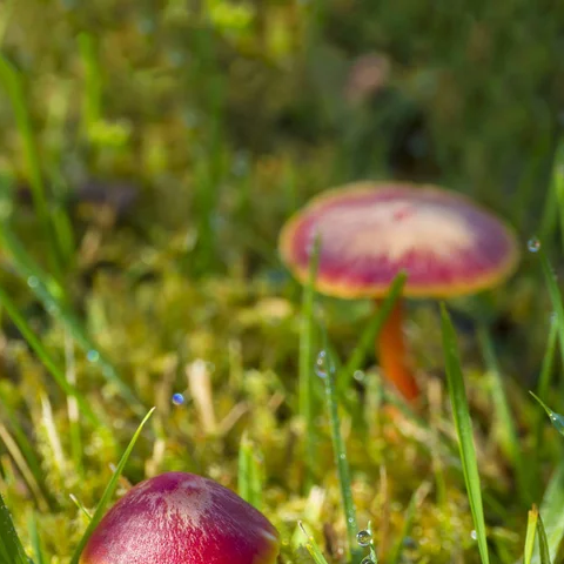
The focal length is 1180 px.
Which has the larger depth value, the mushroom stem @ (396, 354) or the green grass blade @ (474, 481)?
mushroom stem
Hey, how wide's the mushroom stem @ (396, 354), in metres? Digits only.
0.004
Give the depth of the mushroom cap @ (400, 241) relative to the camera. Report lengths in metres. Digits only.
0.174
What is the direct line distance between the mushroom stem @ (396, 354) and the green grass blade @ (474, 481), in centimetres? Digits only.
5.8
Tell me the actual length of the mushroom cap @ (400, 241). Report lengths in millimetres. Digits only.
36
